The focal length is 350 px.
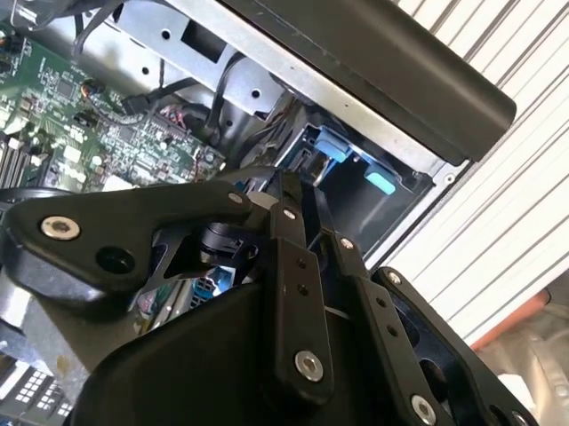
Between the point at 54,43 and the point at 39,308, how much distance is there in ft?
1.016

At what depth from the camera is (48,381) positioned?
1.199ft

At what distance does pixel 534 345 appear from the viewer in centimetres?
62.5

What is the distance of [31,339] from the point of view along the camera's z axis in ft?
0.213

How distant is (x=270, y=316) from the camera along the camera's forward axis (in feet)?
0.242

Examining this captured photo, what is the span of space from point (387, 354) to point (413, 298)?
0.040 m

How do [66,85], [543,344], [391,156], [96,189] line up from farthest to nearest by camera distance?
[543,344] → [96,189] → [66,85] → [391,156]

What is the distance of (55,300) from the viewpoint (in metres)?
0.063

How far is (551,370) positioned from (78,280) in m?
0.783

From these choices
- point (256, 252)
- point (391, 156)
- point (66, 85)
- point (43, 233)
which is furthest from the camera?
point (66, 85)

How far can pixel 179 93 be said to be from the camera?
0.980ft

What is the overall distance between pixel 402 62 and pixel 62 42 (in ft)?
0.928

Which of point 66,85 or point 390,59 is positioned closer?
point 390,59

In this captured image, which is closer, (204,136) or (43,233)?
(43,233)

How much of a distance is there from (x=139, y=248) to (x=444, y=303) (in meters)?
0.419

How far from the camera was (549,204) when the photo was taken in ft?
1.157

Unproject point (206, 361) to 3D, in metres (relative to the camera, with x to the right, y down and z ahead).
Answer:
(-0.014, 0.027, 0.063)

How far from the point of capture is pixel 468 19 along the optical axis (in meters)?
0.283

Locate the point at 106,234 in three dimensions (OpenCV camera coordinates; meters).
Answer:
(-0.036, 0.005, 0.071)

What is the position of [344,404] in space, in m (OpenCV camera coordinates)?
(0.012, 0.037, 0.067)

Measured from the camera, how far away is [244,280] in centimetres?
10.5

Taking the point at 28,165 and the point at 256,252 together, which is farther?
the point at 28,165

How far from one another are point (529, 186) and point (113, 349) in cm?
39.7
